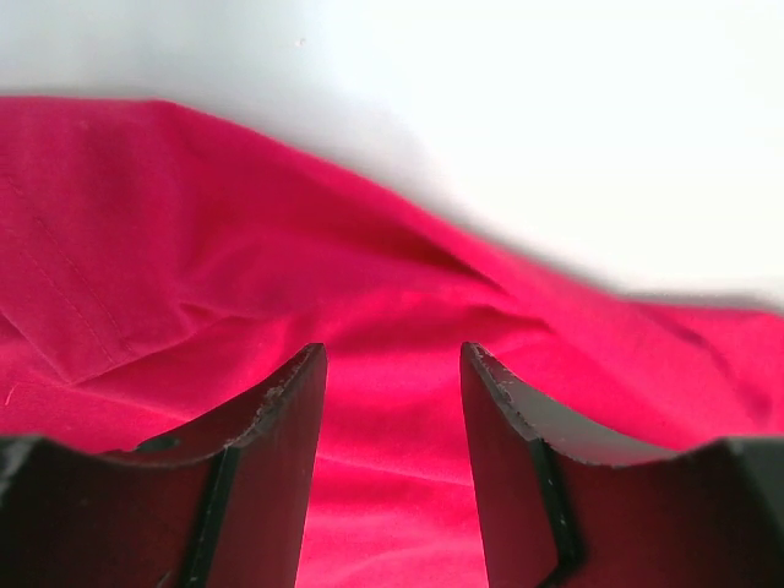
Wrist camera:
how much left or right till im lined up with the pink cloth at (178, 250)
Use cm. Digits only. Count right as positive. -6.7
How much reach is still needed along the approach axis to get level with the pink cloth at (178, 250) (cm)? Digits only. 2.6
